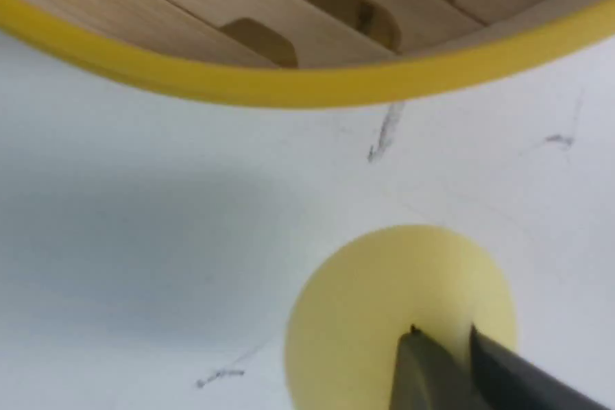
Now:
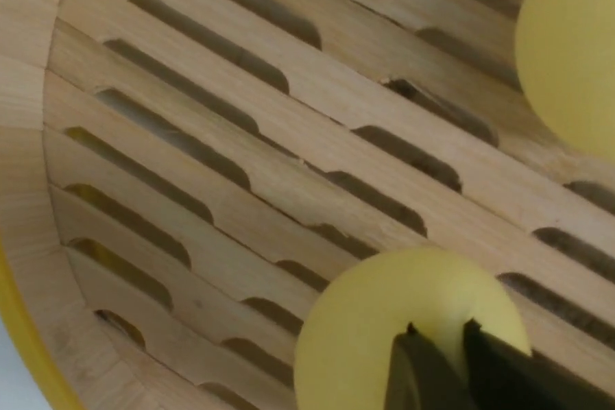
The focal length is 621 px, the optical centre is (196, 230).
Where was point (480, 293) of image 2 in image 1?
moved
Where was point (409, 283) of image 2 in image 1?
moved
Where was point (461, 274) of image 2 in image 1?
moved
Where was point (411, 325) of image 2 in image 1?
on the gripper
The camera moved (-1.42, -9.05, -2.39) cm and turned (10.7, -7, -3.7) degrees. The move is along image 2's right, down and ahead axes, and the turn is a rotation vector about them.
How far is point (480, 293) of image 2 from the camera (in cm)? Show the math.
Same point in image 1: it moved, so can't triangulate
Depth by eye ≈ 11.6 cm
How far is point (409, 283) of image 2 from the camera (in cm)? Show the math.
Same point in image 1: it moved, so can't triangulate
Depth by eye ≈ 11.8 cm
